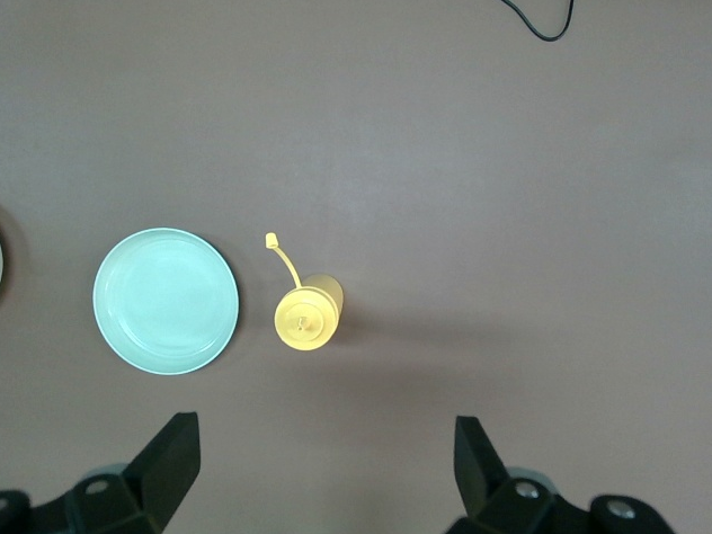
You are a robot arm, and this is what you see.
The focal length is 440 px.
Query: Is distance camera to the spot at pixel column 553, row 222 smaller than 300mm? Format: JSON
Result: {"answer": false}
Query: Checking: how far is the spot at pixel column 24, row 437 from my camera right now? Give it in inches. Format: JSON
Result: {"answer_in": 24.8}
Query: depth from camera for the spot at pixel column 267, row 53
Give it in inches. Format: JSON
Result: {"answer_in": 22.7}
